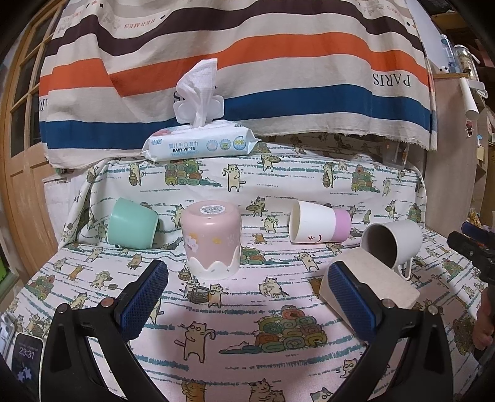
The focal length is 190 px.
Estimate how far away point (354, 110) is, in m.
0.313
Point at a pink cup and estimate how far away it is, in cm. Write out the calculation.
Location: (211, 240)
Edges: (183, 240), (240, 240)
Span in pixels = 240 - 183 = 57 px
True span ≈ 7.5 cm
Depth = focal length × true span / span in pixels = 190 × 7.5 / 57 = 25.0 cm
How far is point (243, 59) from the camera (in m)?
0.323
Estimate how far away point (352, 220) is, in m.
0.434
